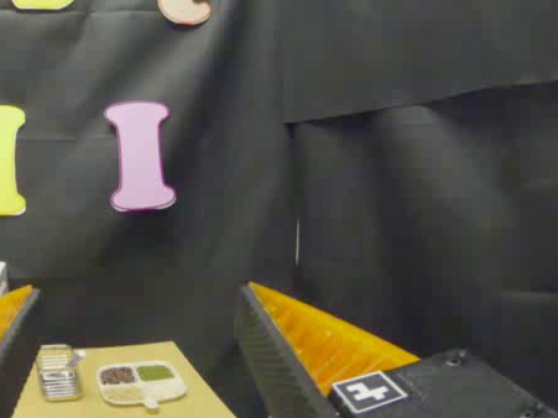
Please report the distance between the lens and the small metal rack at (58,371). Give it in cm. 61.6cm.
Is it the case that pixel (428,336) lies farther from the camera than pixel (196,186)? (yes/no) No.
Less than 80cm between the lens and pixel (160,233)? (yes/no) No.
